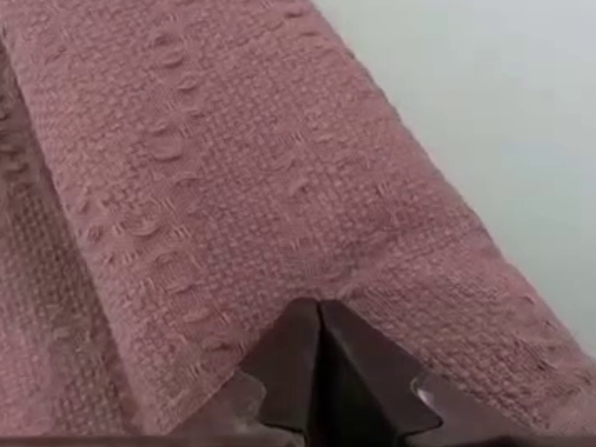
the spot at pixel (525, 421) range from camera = 0.095 m
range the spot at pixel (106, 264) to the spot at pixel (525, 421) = 0.084 m
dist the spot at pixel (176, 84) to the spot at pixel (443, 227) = 0.062 m
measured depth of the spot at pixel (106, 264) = 0.108 m
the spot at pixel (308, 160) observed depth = 0.109 m
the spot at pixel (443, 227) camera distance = 0.106 m
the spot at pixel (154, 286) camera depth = 0.105 m
